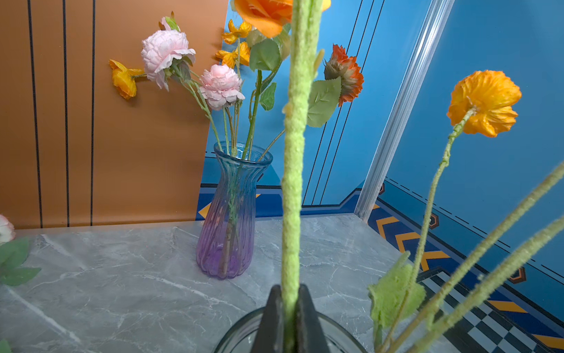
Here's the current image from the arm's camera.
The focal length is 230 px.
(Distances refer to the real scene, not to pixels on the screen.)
Pixel (273, 280) and pixel (142, 177) sit about 34.1 centimeters from each other.
In the depth comparison of pixel (449, 192) and pixel (78, 216), the closer one is pixel (78, 216).
From the viewpoint of this photo, pixel (142, 177) is 50.8 centimeters away.
The estimated depth of pixel (273, 280) from the camera is 46.8 centimeters.
The depth of pixel (409, 271) is 15.5 centimeters.
